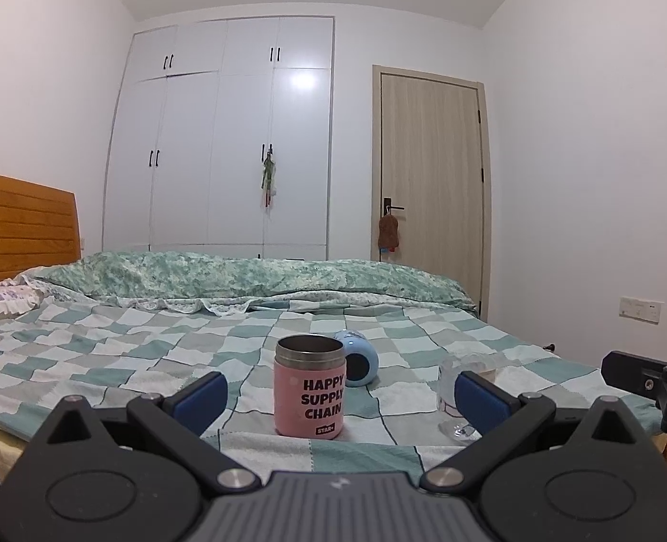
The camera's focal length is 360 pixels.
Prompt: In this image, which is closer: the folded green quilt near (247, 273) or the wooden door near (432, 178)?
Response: the folded green quilt

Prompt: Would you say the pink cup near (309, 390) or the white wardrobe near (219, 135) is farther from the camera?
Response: the white wardrobe

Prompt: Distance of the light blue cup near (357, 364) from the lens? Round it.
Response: 0.5 m

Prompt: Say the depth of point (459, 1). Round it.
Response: 2.2 m

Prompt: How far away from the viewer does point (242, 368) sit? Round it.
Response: 0.6 m

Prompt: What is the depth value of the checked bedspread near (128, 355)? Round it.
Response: 0.6 m

